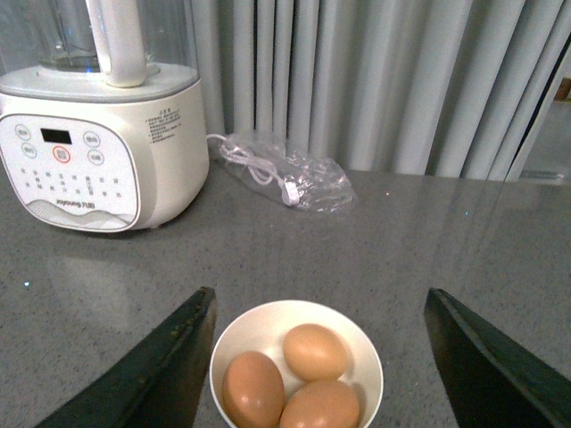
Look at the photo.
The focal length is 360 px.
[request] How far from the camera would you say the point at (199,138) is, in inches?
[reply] Approximately 18.6 in.
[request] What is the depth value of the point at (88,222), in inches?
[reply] Approximately 15.8 in.
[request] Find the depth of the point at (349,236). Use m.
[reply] Approximately 0.468 m.
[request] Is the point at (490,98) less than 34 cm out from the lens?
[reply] No.
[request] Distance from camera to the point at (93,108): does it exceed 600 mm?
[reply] No.
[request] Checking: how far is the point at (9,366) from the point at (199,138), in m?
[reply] Approximately 0.313 m.
